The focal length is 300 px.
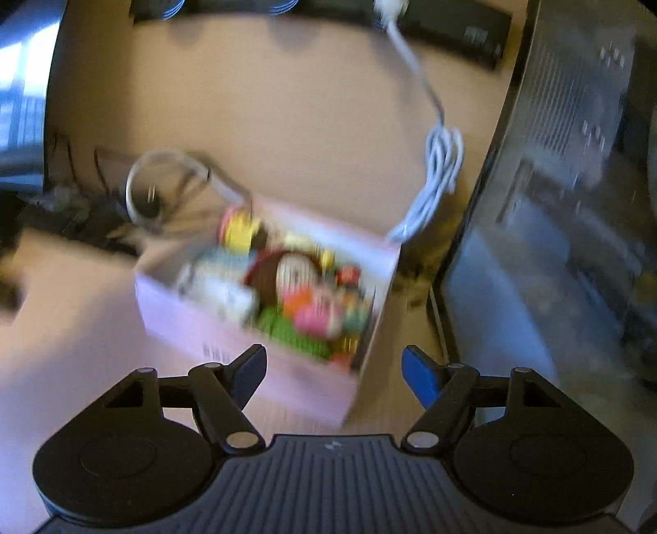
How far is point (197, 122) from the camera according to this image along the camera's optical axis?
1.046 ft

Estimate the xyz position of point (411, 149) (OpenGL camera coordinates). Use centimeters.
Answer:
(9.3, 14.0, -31.1)

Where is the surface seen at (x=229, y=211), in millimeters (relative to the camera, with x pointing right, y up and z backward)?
(-105, 69, -314)

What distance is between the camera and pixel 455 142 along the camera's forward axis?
0.865ft

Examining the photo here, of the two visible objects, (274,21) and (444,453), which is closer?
(444,453)

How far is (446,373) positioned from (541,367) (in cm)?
10.3

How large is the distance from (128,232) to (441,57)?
435 millimetres

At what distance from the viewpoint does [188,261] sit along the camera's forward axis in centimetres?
25.4

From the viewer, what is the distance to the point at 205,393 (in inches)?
2.88

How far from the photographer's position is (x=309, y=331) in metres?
0.214

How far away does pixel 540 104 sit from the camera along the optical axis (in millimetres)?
176

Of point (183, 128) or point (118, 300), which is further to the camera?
point (183, 128)

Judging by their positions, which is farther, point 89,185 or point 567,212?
point 89,185

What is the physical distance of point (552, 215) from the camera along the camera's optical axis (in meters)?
0.184

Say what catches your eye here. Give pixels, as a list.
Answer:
- black power strip (451,20)
- box (230,336)
- dark monitor (575,205)

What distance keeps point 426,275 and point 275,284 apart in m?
0.223

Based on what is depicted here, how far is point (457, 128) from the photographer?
28.6cm

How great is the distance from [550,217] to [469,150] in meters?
0.146
